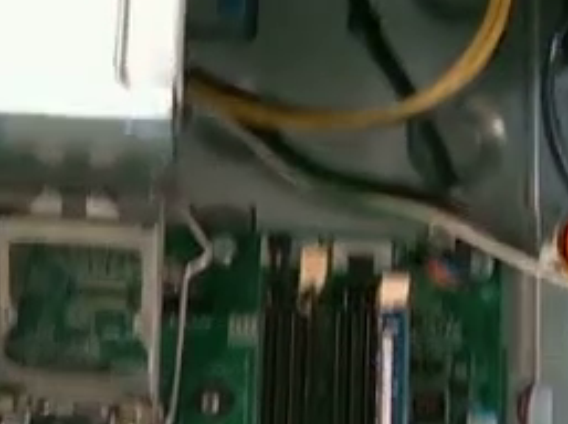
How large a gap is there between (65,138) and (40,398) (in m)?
0.130

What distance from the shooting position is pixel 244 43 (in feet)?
0.883

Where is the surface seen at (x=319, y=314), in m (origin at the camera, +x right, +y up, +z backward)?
(0.009, -0.028, -0.251)

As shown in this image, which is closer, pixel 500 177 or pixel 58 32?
pixel 58 32

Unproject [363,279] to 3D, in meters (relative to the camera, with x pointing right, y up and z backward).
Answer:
(0.020, -0.018, -0.243)

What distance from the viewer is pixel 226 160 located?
0.266m

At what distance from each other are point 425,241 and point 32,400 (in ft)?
0.390

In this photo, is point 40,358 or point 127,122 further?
point 40,358

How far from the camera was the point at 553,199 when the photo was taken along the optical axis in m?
0.273

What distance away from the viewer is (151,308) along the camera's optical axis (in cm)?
23.3

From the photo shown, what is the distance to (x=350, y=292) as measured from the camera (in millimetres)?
245

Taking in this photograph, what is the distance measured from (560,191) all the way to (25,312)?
0.159 metres

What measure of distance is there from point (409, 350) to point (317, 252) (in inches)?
1.70

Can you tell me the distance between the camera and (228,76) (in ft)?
0.879

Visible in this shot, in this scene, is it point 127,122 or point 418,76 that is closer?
point 127,122

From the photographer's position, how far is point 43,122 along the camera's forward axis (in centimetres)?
11.9

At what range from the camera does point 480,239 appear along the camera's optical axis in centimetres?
25.2

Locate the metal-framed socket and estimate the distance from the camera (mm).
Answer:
[62, 308], 249 mm
